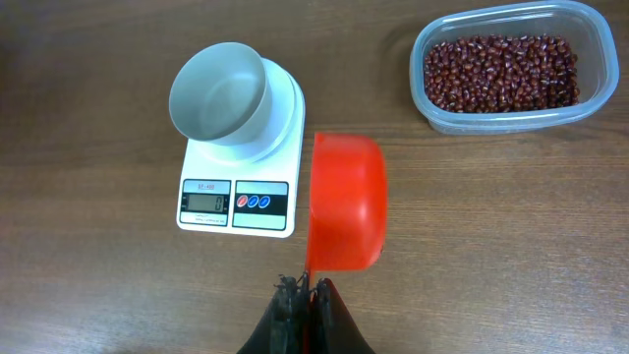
pixel (600,220) camera distance: 29.5 centimeters.
spatial distance pixel (119,193) to pixel (600,220): 56.8 centimeters.
depth offset pixel (138,190) relative to pixel (522,109): 14.4 centimeters.
distance from pixel (30,161) to pixel (138,190): 23.4 centimeters.
